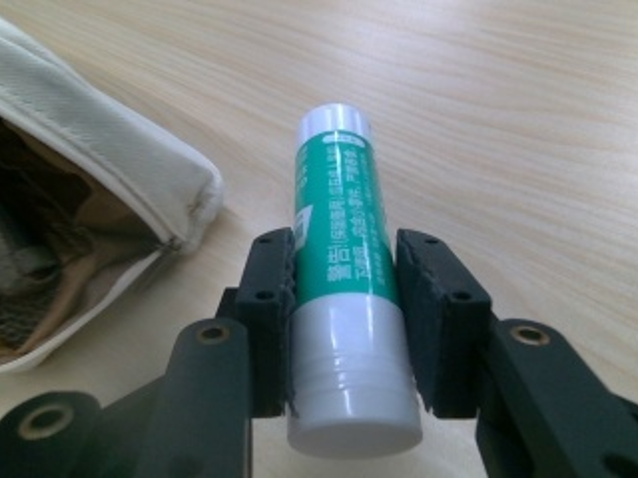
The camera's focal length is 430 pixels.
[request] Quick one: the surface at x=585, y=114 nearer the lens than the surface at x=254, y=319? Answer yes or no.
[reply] No.
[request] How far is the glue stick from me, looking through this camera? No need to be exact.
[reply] 92 millimeters.
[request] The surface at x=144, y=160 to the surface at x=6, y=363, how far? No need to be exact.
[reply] 86 millimeters.
